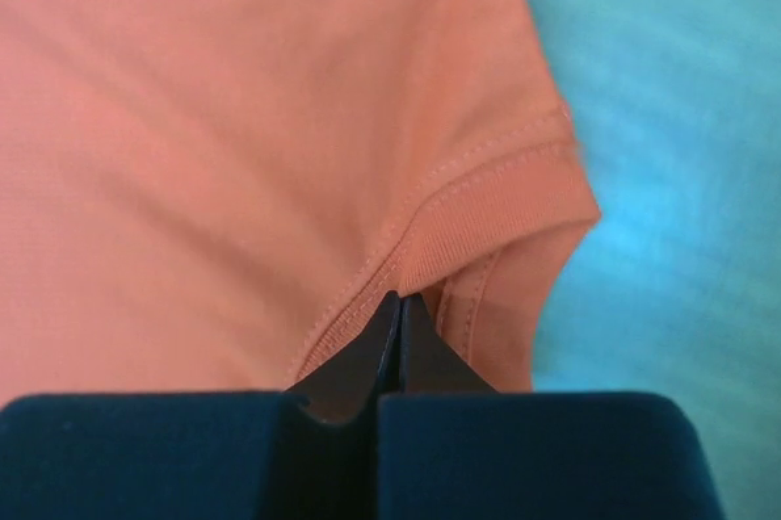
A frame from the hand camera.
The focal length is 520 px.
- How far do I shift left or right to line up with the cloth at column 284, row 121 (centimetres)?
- left 3.3 centimetres
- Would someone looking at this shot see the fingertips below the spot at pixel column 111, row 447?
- no
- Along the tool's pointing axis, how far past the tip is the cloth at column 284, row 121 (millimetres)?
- roughly 36 millimetres
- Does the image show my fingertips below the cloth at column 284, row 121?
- yes
